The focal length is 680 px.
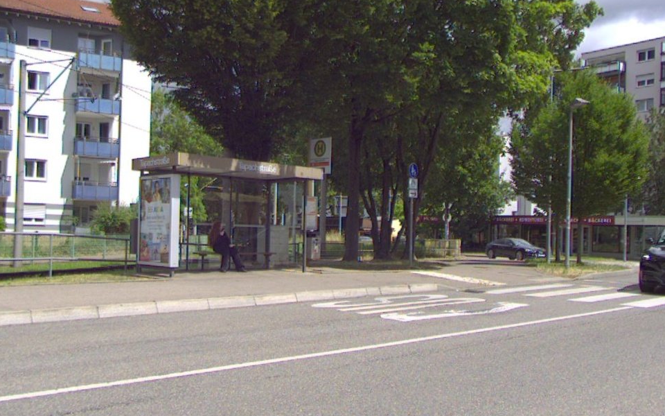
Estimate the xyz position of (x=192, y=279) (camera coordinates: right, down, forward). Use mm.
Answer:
(-2660, 1300, 12712)

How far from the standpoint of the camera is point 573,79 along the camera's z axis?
87.7 feet

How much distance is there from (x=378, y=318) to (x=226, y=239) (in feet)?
22.5

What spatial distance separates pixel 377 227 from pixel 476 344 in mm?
21209

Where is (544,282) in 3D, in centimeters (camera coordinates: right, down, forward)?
(511, 176, 1745)

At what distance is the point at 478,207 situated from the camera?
6611 cm

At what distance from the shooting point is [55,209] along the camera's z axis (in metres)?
42.1

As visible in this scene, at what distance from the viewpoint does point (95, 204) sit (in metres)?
44.3

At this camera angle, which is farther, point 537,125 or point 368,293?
point 537,125

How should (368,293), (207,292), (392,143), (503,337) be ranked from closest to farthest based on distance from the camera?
(503,337)
(207,292)
(368,293)
(392,143)

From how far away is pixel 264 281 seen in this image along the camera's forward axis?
13.0 metres

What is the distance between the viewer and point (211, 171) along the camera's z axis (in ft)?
54.0

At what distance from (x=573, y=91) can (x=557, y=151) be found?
2241 mm

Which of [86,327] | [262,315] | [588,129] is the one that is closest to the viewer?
[86,327]

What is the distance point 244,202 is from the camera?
60.0 feet

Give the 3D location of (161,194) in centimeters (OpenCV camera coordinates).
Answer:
(-366, -28, 1415)

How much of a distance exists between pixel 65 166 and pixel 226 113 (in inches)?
1145

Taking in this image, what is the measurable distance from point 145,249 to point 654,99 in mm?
79657

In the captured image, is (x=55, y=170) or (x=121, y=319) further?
(x=55, y=170)

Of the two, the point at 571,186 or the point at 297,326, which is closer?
the point at 297,326

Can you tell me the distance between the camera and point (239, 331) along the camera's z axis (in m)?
8.49

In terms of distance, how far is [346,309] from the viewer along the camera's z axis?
1110 centimetres

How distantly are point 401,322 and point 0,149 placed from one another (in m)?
38.6
